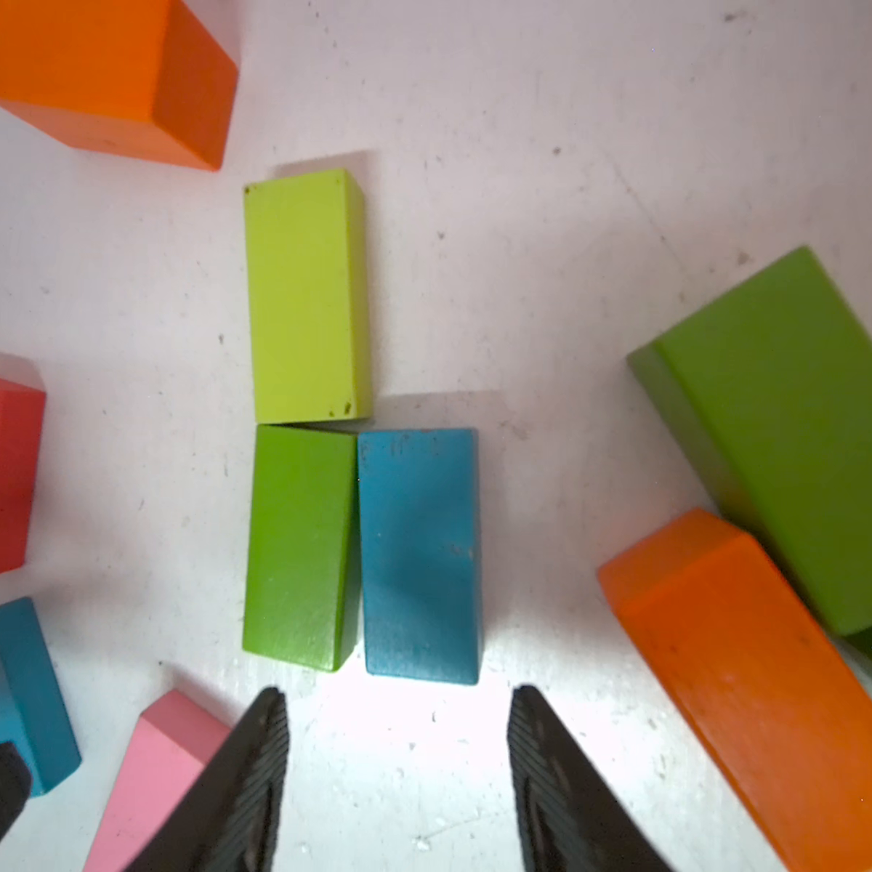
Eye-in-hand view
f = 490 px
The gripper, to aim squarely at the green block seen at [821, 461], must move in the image up.
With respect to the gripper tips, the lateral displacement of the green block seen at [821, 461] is 0.074 m to the right.
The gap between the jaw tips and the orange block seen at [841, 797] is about 0.081 m.
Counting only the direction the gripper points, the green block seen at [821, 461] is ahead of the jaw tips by 0.014 m.
